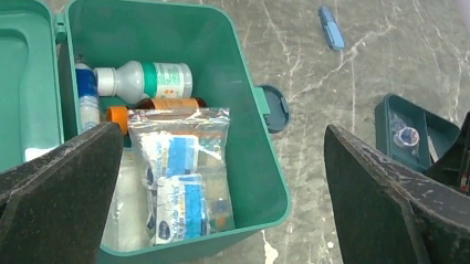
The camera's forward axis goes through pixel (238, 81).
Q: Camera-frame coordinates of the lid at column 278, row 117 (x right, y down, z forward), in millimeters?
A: (37, 34, 405)
